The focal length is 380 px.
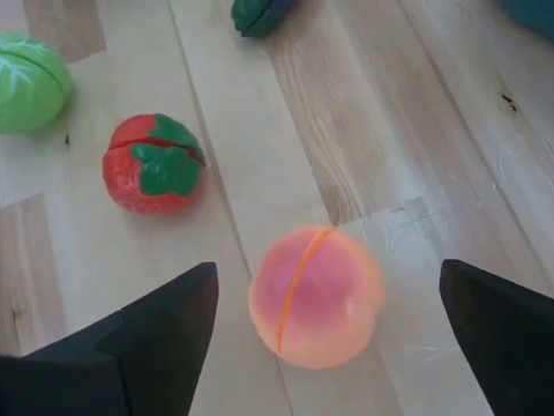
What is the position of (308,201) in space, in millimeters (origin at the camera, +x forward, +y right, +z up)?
(182, 16, 3)

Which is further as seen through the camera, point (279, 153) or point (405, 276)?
point (279, 153)

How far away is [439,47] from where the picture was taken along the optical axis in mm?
191

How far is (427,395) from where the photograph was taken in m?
0.153

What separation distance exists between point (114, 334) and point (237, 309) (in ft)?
0.370

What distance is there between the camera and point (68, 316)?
18.8 centimetres

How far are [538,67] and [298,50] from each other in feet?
0.401

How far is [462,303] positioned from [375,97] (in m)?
0.127

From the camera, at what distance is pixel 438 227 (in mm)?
169

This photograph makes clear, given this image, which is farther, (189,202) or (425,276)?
(189,202)

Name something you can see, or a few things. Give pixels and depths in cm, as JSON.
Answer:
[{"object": "pink peach", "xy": [316, 296], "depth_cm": 12.6}, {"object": "red strawberry", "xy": [152, 164], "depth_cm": 15.7}]

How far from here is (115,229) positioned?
19.5cm

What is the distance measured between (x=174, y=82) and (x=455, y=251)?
17.1 cm

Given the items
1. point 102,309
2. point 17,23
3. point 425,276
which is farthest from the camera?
point 17,23

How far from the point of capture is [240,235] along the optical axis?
0.183m

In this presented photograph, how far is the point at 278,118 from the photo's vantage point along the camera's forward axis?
0.196 m

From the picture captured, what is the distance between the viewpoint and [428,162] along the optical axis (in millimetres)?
177

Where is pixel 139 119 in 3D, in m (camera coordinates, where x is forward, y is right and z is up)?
(0.163, -0.059, 0.038)
